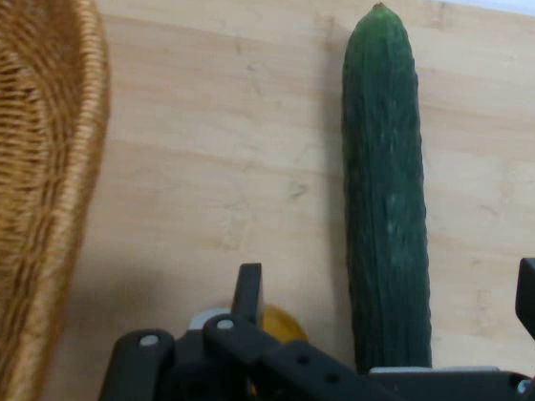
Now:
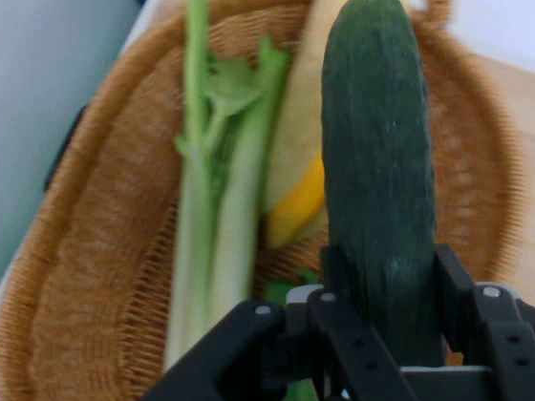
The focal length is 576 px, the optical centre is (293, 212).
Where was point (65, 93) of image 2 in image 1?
out of view
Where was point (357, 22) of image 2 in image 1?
moved
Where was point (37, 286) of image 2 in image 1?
out of view
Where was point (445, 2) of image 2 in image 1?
out of view
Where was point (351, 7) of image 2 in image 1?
moved
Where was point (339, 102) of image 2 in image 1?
moved
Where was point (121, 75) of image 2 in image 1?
out of view
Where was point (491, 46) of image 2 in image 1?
out of view
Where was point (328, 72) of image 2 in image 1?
moved
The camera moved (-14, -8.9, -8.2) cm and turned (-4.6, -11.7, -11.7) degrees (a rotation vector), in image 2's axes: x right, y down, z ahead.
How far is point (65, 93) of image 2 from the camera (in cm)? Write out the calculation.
Same point in image 1: out of view, so can't triangulate
Estimated depth ≈ 55.9 cm
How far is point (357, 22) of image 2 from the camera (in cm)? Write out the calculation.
Same point in image 1: it moved, so can't triangulate
Estimated depth ≈ 17.5 cm
